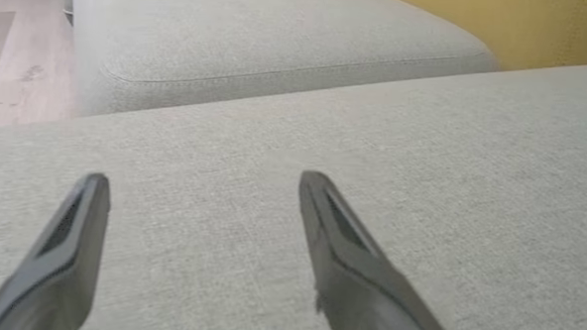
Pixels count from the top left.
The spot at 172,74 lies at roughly 53 cm from the camera.
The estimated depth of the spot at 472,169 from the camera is 30 cm.
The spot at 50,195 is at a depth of 24 cm.
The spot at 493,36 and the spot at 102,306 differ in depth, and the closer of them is the spot at 102,306.
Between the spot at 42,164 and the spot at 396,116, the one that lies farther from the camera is the spot at 396,116.
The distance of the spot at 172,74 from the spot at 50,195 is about 32 cm.
